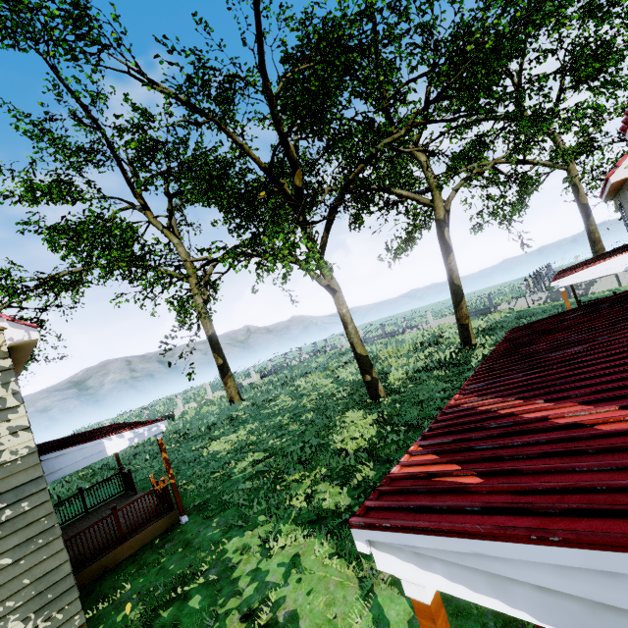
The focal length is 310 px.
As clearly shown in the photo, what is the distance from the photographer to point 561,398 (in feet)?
8.36

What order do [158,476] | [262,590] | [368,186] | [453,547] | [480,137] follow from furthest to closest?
1. [480,137]
2. [368,186]
3. [158,476]
4. [262,590]
5. [453,547]

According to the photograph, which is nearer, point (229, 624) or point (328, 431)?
point (229, 624)

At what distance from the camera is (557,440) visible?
2.01 metres

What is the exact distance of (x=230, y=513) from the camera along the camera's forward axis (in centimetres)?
938

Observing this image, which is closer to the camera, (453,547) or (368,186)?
(453,547)

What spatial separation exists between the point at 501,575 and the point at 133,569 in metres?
10.2

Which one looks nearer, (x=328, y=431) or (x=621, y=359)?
(x=621, y=359)

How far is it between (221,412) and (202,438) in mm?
4835

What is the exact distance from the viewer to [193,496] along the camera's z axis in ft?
37.8

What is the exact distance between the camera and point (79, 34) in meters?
10.8

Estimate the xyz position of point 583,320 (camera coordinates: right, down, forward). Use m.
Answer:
(4.03, 0.10, 4.70)

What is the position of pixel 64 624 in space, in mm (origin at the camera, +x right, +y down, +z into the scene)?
(-4791, 5958, 6023)

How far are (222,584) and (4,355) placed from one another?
651 centimetres

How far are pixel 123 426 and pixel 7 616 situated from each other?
5.83 meters

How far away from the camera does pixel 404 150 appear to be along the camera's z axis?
13766 millimetres

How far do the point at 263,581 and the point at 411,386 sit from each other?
11.8 metres

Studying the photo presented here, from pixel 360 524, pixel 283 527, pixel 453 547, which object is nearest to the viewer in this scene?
pixel 453 547

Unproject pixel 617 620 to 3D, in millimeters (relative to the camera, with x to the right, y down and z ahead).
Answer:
(1215, 1226, 1256)

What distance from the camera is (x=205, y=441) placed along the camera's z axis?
18906mm

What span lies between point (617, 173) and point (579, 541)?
49.8ft

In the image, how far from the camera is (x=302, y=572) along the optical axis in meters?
6.18

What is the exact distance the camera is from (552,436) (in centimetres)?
206
